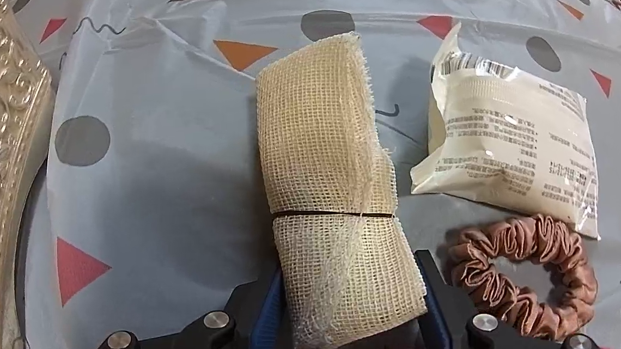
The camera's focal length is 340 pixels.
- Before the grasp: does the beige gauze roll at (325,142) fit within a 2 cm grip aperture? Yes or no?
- No
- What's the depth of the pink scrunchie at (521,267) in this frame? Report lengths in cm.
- About 13.0 cm
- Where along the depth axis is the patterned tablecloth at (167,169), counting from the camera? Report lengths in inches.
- About 5.1 in
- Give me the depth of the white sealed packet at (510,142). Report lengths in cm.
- About 12.3 cm
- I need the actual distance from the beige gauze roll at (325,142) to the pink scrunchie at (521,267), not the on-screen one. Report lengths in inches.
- About 4.0 in
